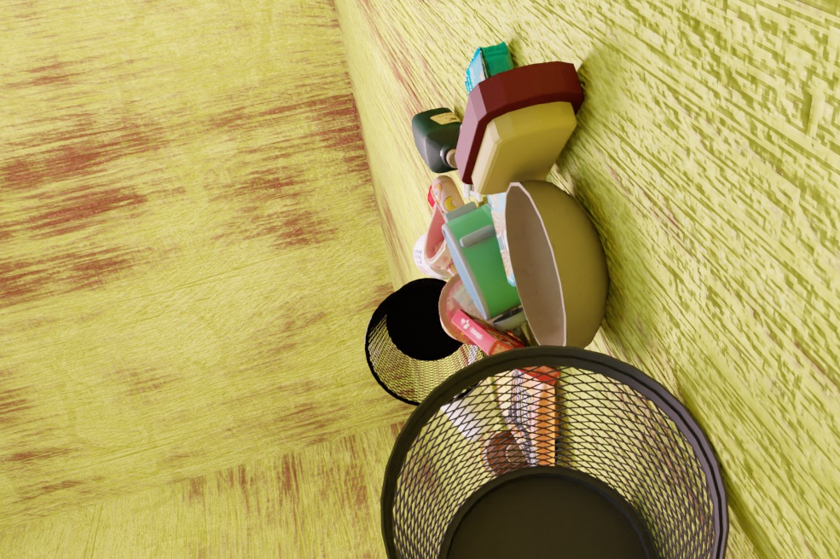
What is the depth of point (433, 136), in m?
0.988
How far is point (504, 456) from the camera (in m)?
1.085
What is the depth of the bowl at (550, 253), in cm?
64.8
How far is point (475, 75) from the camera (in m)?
0.743
